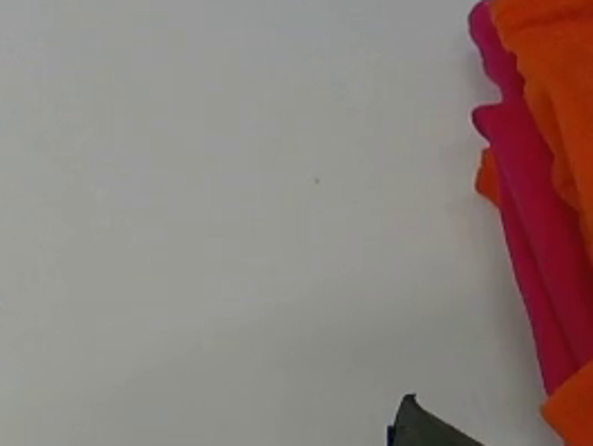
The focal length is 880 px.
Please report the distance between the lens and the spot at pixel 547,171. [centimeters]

That's 24.5 centimeters.

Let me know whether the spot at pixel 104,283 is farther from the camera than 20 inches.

no

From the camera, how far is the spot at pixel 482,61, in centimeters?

31.9 centimeters from the camera.

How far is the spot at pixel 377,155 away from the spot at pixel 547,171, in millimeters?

Looks like 81 millimeters.

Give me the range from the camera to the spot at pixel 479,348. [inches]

Roughly 10.9 inches.

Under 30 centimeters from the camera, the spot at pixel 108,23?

no

